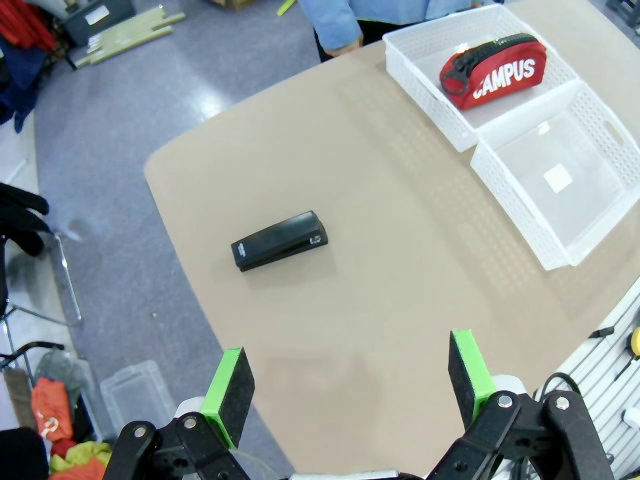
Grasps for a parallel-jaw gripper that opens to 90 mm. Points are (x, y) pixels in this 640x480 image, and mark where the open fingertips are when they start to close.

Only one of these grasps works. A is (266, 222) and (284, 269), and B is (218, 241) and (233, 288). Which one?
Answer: A

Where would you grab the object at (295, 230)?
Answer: [[274, 217], [292, 267]]

